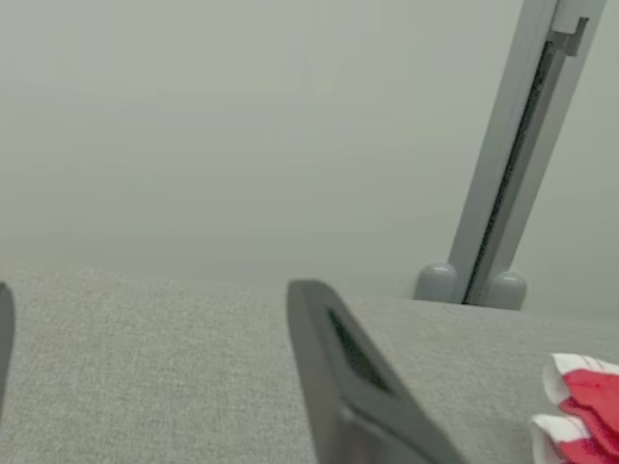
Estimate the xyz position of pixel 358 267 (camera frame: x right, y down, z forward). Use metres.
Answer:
(0.049, 0.038, 0.778)

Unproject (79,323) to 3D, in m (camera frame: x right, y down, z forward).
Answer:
(-0.125, 0.050, 0.358)

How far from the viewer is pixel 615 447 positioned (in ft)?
0.82

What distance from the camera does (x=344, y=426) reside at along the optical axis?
83mm

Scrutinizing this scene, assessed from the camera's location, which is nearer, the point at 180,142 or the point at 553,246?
the point at 180,142

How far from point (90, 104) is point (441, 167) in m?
0.36

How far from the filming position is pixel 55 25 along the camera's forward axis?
0.64 m

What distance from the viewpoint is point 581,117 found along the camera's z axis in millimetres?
718

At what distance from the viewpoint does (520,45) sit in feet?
2.26

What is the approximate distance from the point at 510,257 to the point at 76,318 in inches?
21.21

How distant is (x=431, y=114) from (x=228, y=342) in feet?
1.37

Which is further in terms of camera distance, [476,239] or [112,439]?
[476,239]

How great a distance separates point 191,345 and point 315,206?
0.40 meters

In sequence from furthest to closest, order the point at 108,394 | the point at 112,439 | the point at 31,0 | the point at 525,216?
the point at 525,216 > the point at 31,0 > the point at 108,394 > the point at 112,439

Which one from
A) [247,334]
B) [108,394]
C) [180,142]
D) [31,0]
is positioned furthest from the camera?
[180,142]

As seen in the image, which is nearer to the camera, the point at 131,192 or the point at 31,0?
the point at 31,0

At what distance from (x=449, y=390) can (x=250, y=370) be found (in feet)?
0.32

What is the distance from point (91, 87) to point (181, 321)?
377 mm

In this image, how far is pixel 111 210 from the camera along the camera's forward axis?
72.5 cm

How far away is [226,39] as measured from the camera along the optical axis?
65.8 cm

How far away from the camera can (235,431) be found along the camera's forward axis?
0.968 feet

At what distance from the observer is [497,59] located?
2.270 ft

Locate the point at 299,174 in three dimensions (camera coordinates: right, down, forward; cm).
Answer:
(-1.3, -5.9, 72.4)
